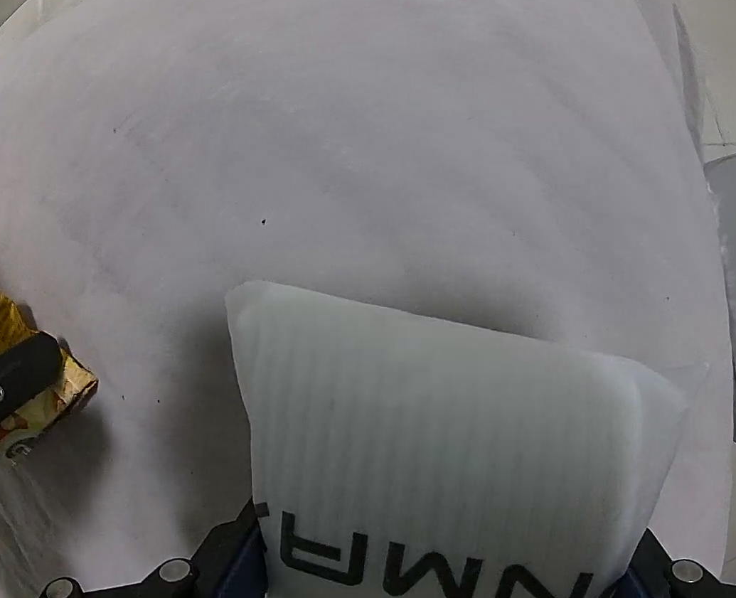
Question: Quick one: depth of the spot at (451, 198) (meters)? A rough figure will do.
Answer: 0.11 meters.

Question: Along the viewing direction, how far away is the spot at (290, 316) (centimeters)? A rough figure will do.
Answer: 8 centimeters.

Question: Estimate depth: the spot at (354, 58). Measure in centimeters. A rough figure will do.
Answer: 11 centimeters.

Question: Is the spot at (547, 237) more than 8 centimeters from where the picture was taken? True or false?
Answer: True.

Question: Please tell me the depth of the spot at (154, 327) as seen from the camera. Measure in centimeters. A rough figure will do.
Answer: 12 centimeters.

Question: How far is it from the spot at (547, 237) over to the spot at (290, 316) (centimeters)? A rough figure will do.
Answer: 7 centimeters.

